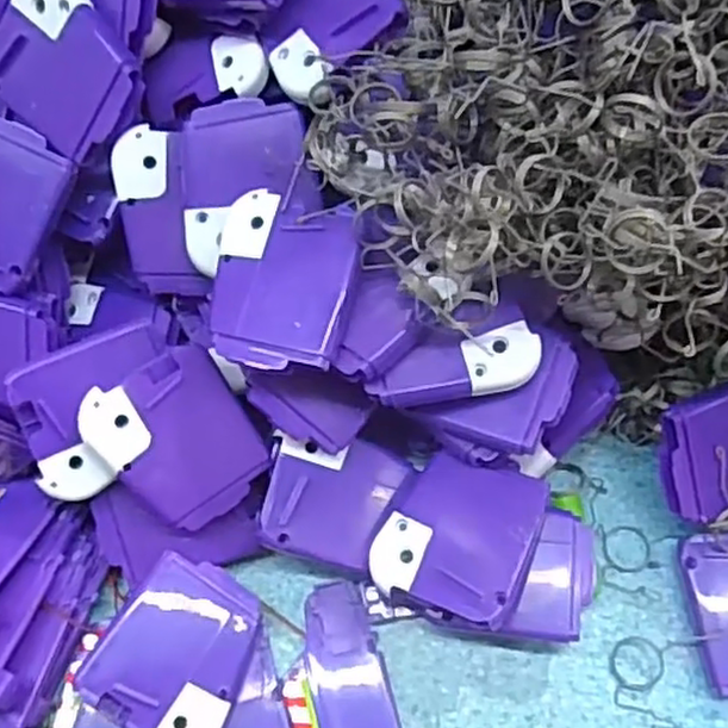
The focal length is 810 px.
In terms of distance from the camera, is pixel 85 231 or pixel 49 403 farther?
pixel 85 231

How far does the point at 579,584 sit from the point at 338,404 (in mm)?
108

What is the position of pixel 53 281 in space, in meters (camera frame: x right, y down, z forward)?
(-0.122, -0.032, 0.319)

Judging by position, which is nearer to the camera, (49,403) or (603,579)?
(49,403)

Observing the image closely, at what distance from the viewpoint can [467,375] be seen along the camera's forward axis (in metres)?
0.28

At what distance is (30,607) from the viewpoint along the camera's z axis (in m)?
0.30

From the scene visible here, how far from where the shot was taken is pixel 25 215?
30.5 cm

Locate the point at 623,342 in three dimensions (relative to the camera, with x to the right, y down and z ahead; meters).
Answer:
(0.100, -0.008, 0.312)

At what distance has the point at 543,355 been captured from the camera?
0.29 m

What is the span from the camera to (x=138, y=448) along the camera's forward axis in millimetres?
292

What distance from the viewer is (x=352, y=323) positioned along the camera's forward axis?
0.28 meters

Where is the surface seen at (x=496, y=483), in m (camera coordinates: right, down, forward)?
(0.049, 0.044, 0.301)

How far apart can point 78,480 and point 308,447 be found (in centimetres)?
8.4

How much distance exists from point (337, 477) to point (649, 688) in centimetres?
13.9

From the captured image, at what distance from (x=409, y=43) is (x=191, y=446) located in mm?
164

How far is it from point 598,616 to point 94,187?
0.845ft

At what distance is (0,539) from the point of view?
0.31 meters

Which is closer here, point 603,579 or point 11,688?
point 11,688

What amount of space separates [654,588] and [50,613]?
22.9cm

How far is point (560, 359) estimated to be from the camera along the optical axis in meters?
0.29

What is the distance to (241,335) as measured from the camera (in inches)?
10.80
